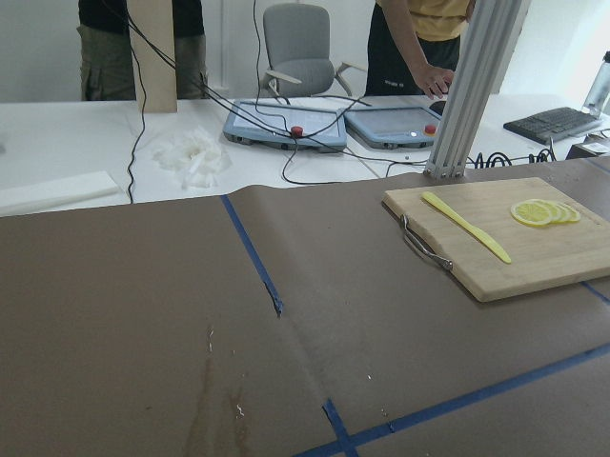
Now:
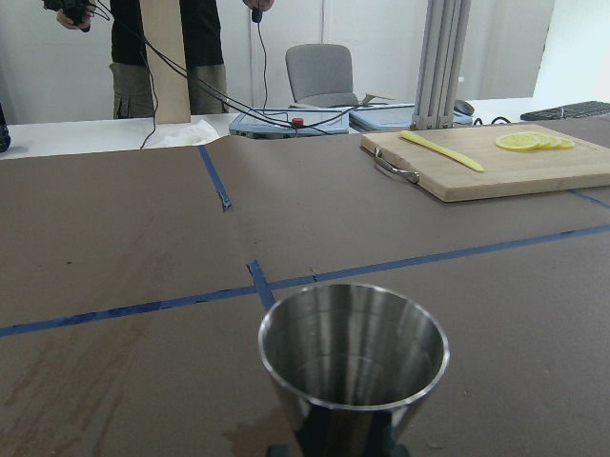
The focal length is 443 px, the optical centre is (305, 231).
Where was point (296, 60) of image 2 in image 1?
[274, 22]
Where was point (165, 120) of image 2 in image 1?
[150, 108]
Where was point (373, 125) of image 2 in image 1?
[369, 135]
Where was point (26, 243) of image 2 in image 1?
[91, 374]
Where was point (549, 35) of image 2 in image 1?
[527, 19]
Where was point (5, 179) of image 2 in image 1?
[28, 254]
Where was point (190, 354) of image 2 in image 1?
out of view
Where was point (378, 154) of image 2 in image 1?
[407, 226]
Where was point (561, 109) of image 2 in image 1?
[540, 119]
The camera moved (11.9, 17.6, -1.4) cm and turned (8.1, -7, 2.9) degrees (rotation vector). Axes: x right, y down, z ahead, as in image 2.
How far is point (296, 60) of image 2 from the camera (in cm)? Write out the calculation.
Same point in image 1: (274, 22)
Lens distortion: small
Without the rotation = (274, 22) rotated by (-8.1, 7, -2.9) degrees = (320, 95)
Parallax in y = 95 − 60 = 35 px
Pixels from centre = 95 − 231 = -136 px
Depth = (focal length × move down − pixels from centre × move ahead) / parallax = (443 × 17.6 − (-136) × (-1.4)) / 35 = (7796.8 − 190.4) / 35 = 7606.4 / 35 = 217.3 cm
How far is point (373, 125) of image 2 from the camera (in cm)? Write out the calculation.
Same point in image 1: (369, 135)
Lens distortion: small
Without the rotation = (369, 135) rotated by (-8.1, 7, -2.9) degrees = (420, 193)
Parallax in y = 193 − 125 = 68 px
Pixels from centre = 193 − 231 = -38 px
Depth = (focal length × move down − pixels from centre × move ahead) / parallax = (443 × 17.6 − (-38) × (-1.4)) / 68 = (7796.8 − 53.2) / 68 = 7743.6 / 68 = 113.9 cm
